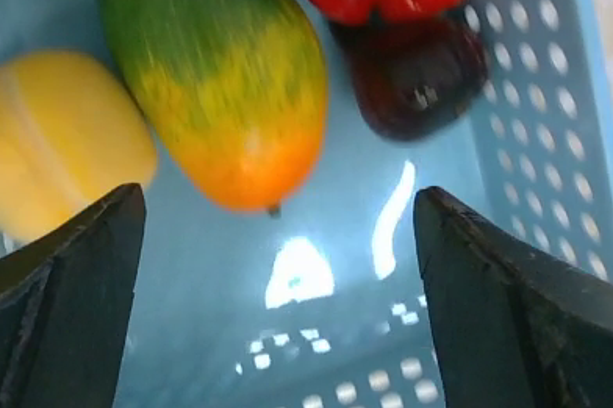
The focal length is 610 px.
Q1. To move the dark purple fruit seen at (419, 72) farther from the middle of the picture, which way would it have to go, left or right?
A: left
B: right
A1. B

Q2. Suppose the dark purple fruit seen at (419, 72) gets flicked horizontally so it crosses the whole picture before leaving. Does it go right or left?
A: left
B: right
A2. A

